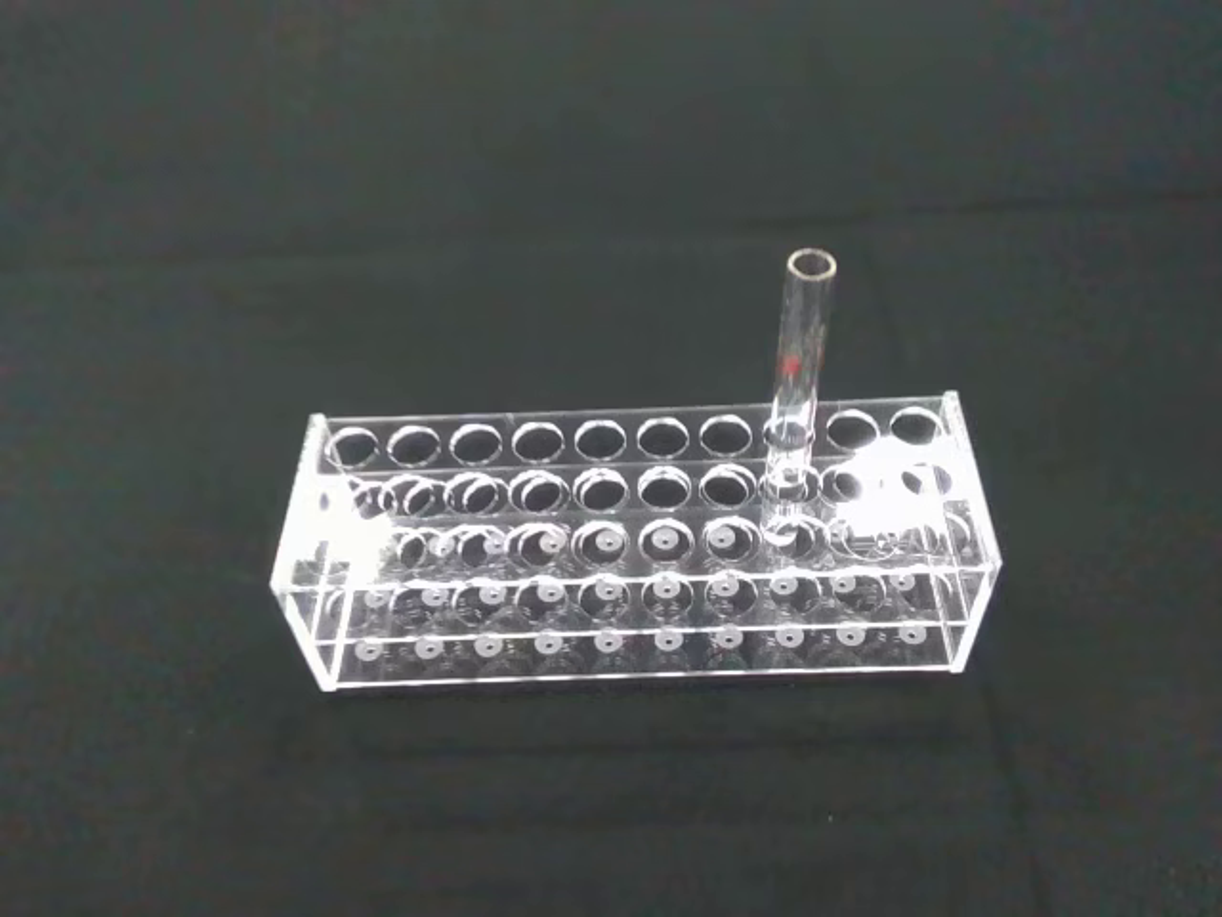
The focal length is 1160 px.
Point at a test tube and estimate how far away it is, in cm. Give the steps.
Pixel: (808, 268)
Edge pixels: (785, 491), (813, 250)
Size in pixels = sqrt((813 - 785)**2 + (491 - 250)**2) = 243 px
True size ~ 9.2 cm
Depth = focal length * true size / size in pixels = 1160 * 9.2 / 243 = 43.9 cm
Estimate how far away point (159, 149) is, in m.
0.694
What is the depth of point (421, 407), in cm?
55.3
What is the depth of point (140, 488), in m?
0.529
